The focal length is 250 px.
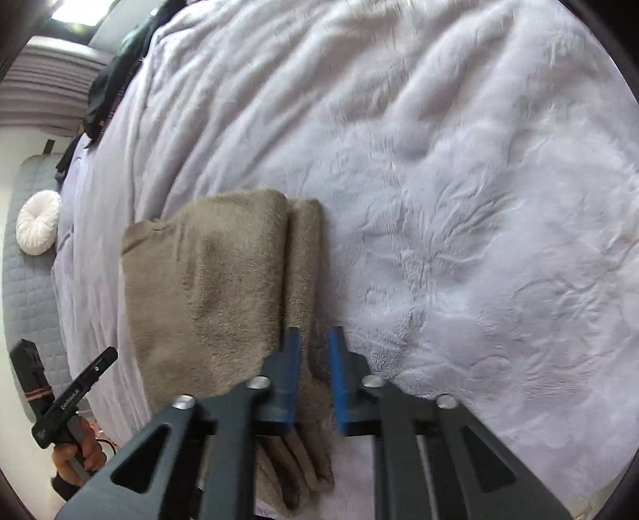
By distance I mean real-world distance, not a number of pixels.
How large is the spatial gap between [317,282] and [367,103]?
0.467 feet

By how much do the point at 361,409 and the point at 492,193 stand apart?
142 mm

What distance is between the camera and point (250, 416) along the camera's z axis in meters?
0.061

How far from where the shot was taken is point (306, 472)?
0.160m

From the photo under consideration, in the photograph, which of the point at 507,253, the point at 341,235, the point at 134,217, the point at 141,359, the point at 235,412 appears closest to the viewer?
the point at 235,412

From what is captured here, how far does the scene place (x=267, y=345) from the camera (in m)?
0.159

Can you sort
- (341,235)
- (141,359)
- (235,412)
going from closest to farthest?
(235,412) → (341,235) → (141,359)

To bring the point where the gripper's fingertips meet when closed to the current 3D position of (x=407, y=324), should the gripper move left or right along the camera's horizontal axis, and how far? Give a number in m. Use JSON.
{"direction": "right", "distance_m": 0.058}

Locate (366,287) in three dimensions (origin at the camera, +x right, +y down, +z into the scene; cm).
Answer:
(3.4, 1.0, 15.6)

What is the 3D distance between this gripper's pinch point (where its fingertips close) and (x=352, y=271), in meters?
0.054

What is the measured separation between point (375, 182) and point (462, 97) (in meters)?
0.101

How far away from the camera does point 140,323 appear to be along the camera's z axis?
218 mm

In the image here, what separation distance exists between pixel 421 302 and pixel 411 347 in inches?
1.13

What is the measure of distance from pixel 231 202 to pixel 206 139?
117 millimetres

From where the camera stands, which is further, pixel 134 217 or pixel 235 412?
pixel 134 217

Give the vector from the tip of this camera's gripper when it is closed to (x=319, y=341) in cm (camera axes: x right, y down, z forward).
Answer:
(0.4, 1.3, 4.3)

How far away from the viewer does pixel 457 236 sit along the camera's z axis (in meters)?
0.128

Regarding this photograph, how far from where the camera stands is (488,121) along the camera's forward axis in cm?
11.1

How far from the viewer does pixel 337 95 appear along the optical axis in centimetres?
16.1

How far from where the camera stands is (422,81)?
0.426 ft

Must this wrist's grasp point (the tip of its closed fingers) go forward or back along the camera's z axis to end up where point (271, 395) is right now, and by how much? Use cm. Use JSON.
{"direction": "back", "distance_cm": 5.6}

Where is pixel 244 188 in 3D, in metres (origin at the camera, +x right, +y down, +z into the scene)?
(-0.063, -0.077, 0.210)

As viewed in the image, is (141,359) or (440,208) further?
(141,359)

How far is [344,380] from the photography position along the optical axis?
0.260 feet

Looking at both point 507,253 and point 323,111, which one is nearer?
point 507,253

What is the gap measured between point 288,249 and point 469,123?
6.40 inches

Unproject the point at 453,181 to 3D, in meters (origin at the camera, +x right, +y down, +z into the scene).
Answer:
(0.089, -0.058, 0.128)
